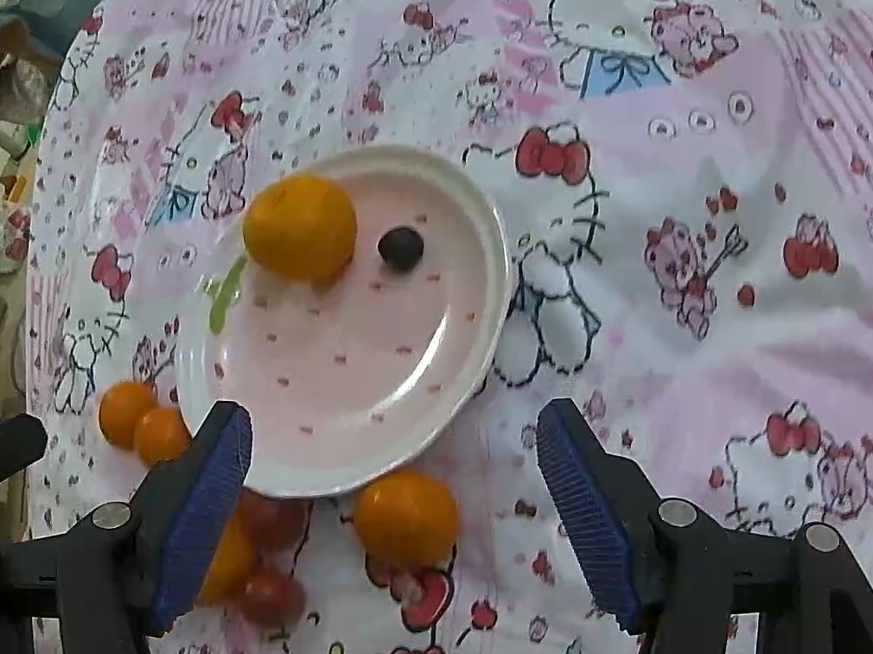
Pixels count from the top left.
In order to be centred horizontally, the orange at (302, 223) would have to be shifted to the right.
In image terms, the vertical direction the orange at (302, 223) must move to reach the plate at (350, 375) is down.
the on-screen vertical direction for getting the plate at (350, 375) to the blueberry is up
